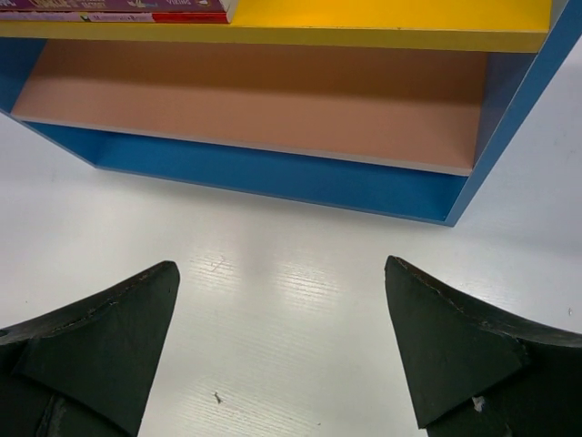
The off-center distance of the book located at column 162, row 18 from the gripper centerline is 0.066 m left.
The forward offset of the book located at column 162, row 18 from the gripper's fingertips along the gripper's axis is 0.129 m.
